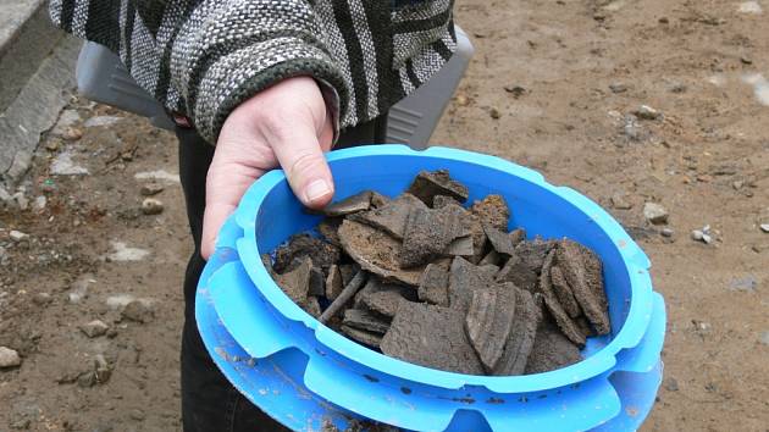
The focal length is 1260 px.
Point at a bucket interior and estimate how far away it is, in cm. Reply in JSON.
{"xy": [481, 183], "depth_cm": 94.2}
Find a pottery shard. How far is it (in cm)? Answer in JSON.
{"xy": [431, 338], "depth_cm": 79.9}
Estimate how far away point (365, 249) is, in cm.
88.1
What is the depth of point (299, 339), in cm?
75.8
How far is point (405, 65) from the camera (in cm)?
105.6
